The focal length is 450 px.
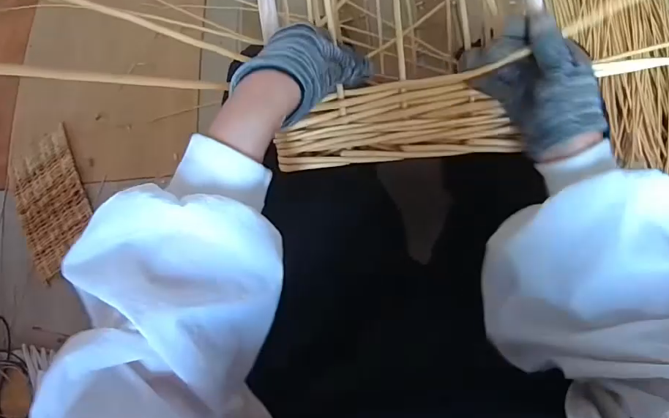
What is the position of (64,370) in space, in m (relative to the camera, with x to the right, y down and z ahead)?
(-0.164, 0.102, 0.226)

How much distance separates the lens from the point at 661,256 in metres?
0.25

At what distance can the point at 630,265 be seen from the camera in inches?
9.85

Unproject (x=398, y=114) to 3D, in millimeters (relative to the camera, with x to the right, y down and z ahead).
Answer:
(55, -81, 376)

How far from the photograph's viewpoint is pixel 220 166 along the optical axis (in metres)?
0.28

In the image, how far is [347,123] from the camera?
383mm

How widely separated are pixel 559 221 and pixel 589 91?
95 mm

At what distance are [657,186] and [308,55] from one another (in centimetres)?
26.0

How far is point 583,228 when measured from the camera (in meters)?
0.26

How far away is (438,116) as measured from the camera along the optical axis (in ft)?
1.22

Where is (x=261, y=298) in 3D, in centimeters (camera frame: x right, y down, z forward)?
(-4.7, 5.8, 28.6)

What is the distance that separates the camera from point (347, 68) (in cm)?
35.7

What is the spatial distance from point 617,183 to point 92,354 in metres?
0.34

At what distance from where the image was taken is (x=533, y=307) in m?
0.31

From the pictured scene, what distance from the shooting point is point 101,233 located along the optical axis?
250 mm
